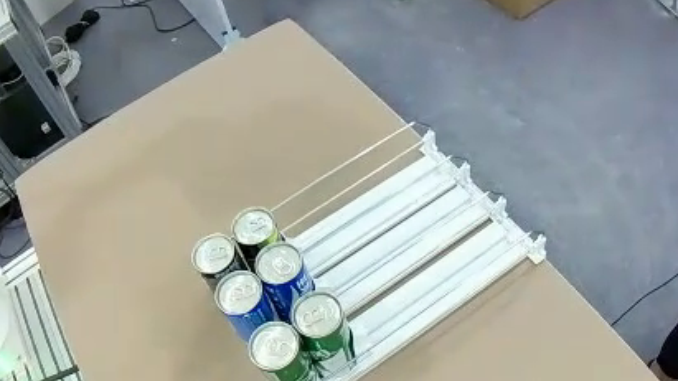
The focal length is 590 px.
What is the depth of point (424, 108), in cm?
208.6
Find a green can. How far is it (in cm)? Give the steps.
Pixel: (317, 315)
Edges: (302, 340), (345, 320)
Apparent size = sqrt((345 - 302)^2 + (340 - 320)^2) = 47 px
Actual size ≈ 4.8 cm
Distance = focal length * actual size / apparent size = 590 * 4.8 / 47 = 60.3 cm
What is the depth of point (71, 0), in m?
2.77
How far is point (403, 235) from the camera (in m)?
0.79
